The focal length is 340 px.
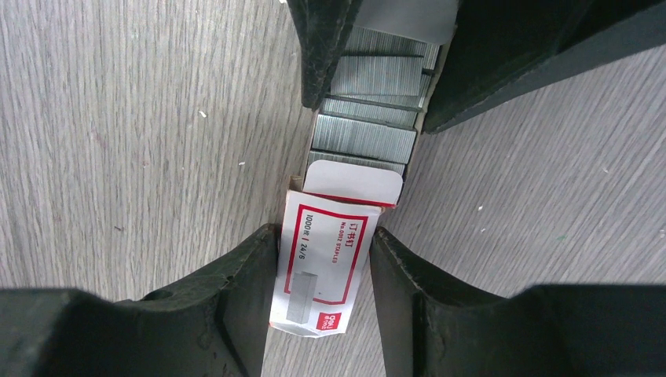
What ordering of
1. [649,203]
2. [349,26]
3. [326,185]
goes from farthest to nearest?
1. [649,203]
2. [326,185]
3. [349,26]

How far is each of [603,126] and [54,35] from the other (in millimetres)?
201

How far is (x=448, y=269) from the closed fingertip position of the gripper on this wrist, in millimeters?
63

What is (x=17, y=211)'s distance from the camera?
14.4 cm

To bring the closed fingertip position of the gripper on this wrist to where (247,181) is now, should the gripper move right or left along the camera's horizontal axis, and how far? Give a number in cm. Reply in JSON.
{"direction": "left", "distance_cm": 3.0}

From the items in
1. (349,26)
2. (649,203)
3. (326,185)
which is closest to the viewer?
(349,26)

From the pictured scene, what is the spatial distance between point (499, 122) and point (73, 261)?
0.641 ft

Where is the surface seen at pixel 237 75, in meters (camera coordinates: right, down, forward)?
(-0.033, -0.042, 0.121)

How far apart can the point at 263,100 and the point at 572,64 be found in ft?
0.305

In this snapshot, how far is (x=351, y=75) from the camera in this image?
0.108 m

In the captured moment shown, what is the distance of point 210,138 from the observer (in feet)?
0.429

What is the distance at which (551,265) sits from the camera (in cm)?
15.9

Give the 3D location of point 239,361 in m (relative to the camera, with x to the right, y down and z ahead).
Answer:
(-0.022, 0.042, 0.083)

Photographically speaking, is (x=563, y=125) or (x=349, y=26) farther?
(x=563, y=125)

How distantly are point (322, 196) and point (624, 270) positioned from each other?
0.498 feet

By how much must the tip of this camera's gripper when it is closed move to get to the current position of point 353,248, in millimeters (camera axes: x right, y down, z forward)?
(12, 4, -18)

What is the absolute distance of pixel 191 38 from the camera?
0.115 metres

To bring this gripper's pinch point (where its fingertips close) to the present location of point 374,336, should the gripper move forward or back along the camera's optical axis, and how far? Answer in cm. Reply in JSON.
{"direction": "forward", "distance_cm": 3.0}

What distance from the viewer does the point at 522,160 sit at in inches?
5.33

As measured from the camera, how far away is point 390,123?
4.59 inches

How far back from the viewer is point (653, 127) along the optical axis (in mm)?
129

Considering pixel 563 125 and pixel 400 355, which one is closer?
pixel 400 355

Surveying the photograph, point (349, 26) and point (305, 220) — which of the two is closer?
point (349, 26)

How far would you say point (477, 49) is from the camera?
91 mm

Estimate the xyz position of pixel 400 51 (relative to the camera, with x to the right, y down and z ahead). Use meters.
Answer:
(0.022, -0.044, 0.106)

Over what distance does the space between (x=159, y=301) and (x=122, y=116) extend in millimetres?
90

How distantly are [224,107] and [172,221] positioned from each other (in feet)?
0.188
